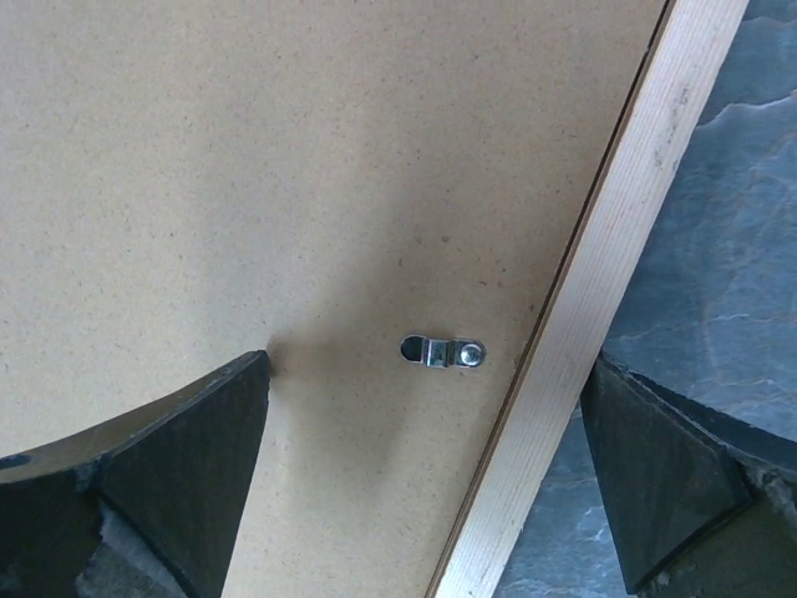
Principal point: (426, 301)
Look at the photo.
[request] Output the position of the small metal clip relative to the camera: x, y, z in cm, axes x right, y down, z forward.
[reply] (0.1, 1.4, 15.1)
